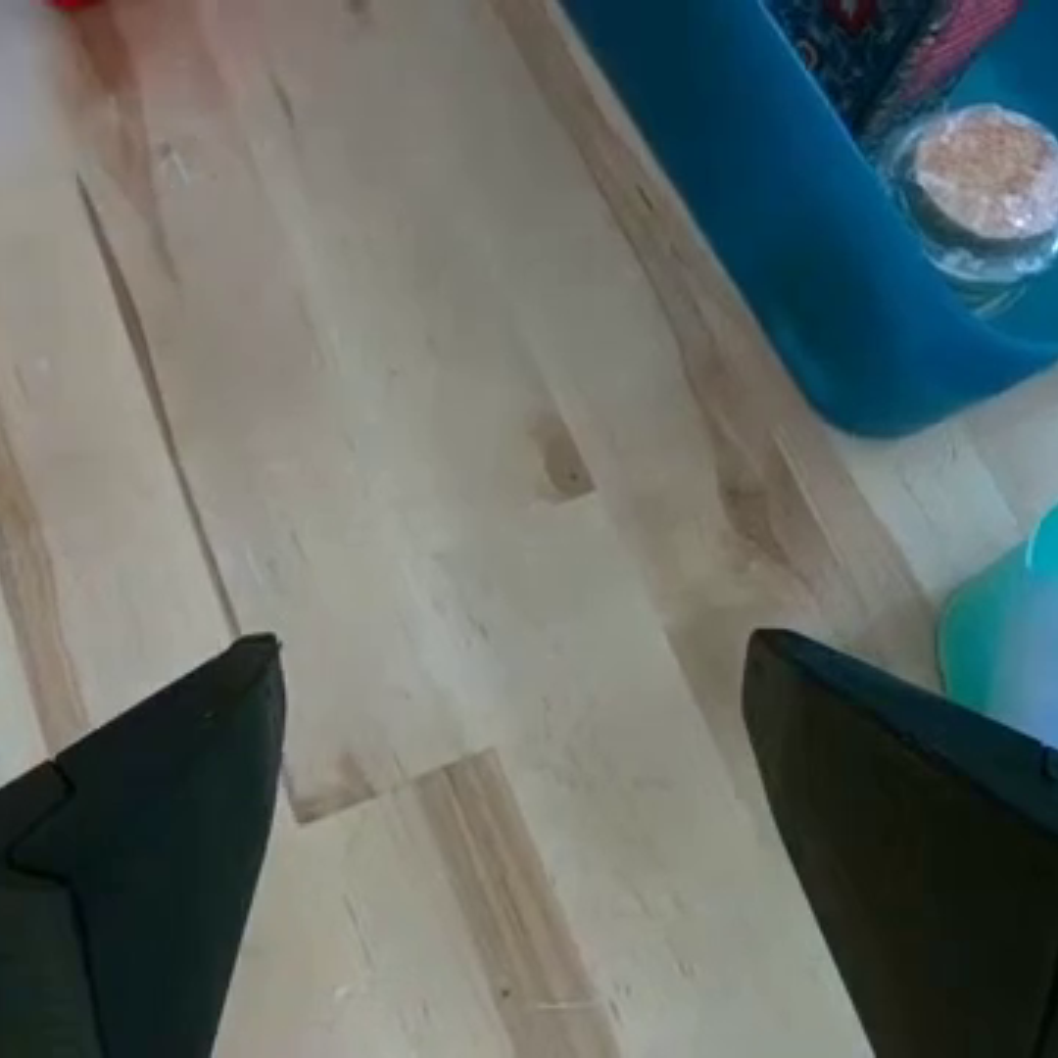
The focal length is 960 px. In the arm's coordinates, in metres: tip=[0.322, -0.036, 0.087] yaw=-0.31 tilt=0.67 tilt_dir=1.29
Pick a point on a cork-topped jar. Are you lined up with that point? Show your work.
Cork-topped jar: pixel (977, 166)
Going straight down, the gripper lands at: (507, 755)
Offset right in the image ~ 0.086 m
Offset up in the image ~ 0.101 m
Image right, in the arm's axes = (cos(yaw), sin(yaw)) = (cos(-0.31), sin(-0.31)) = (0.952, -0.305)
Image up, in the arm's axes = (-sin(yaw), cos(yaw)) = (0.305, 0.952)
Move = offset right * image right + offset up * image up = 0.086 * (0.952, -0.305) + 0.101 * (0.305, 0.952) = (0.113, 0.070) m
New position = tip + move = (0.322, -0.036) + (0.113, 0.070) = (0.435, 0.034) m
Length of the move = sqrt(0.113**2 + 0.070**2) = 0.133 m
Lined up (within 0.02 m)? 0.133 >= 0.02, so no
